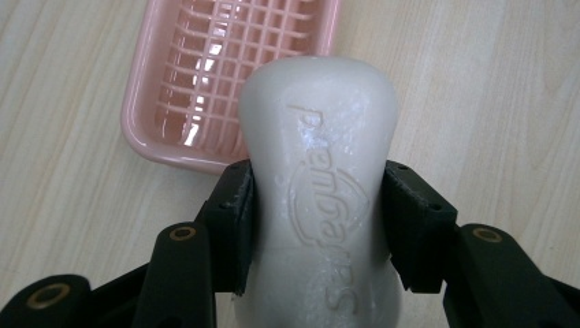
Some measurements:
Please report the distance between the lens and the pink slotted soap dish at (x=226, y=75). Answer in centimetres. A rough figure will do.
Somewhere near 15 centimetres.
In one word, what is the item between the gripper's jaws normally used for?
Washing
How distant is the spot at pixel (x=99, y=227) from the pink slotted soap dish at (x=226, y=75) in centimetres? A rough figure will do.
I'd say 11 centimetres.
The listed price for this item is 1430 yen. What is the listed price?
The listed price is 1430 yen.
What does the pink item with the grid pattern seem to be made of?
It seems to be made of plastic.
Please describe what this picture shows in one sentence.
A black two-jaw gripper holds a white bar of soap above a pale wood-grain surface, next to a pink dish with a grid bottom.
